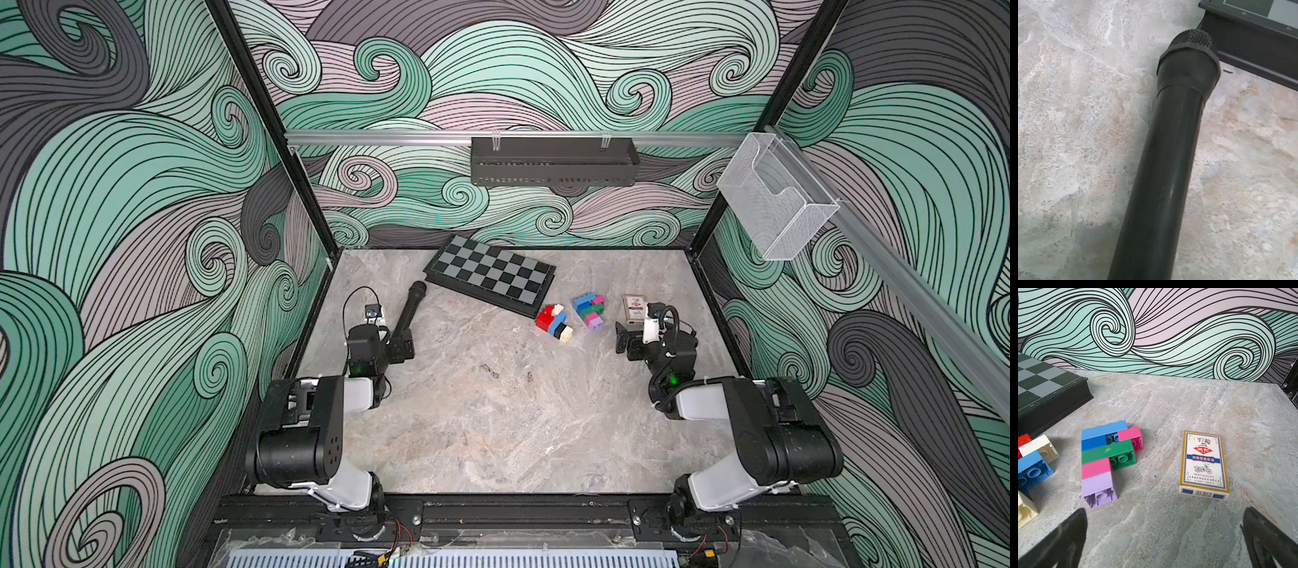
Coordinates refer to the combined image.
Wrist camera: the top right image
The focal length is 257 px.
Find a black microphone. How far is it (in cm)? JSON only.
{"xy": [1174, 137], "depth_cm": 16.4}
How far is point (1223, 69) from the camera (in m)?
0.250
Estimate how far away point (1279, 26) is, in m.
0.222
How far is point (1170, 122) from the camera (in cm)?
16.9
